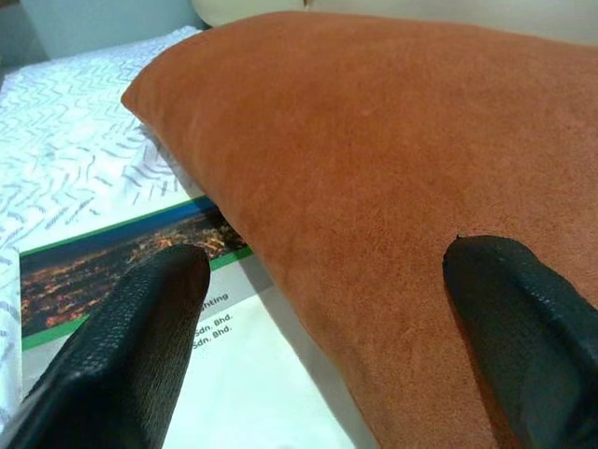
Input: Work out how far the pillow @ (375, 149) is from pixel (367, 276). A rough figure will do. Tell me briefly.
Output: That's roughly 5 centimetres.
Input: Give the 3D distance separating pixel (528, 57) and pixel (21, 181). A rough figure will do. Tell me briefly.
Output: Roughly 47 centimetres.
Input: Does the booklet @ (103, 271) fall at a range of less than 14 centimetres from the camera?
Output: nope
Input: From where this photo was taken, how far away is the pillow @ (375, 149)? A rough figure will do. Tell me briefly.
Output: 15 centimetres from the camera.
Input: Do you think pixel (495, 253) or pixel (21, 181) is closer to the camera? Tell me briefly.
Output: Closer: pixel (495, 253)
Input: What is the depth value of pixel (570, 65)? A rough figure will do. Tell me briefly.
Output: I'd estimate 15 centimetres.
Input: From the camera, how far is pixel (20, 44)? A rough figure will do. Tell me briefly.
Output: 85 centimetres or so.
